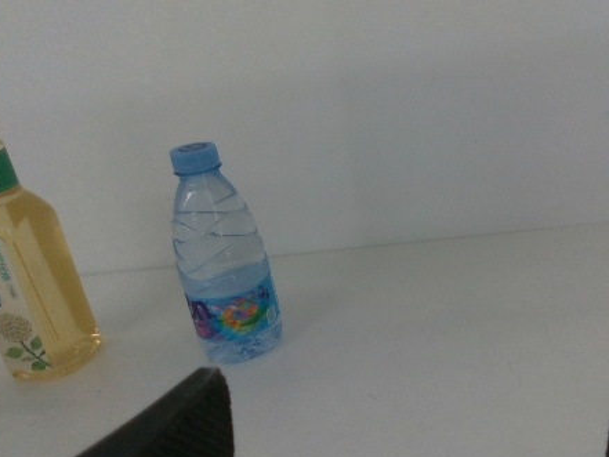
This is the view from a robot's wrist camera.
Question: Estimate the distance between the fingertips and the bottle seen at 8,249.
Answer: 16.8 in

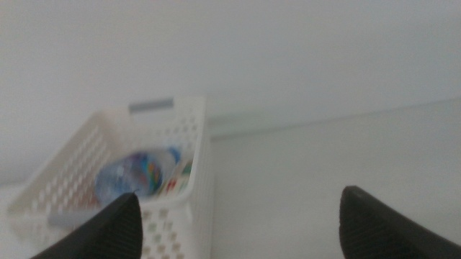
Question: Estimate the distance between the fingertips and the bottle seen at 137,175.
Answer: 13.4 in

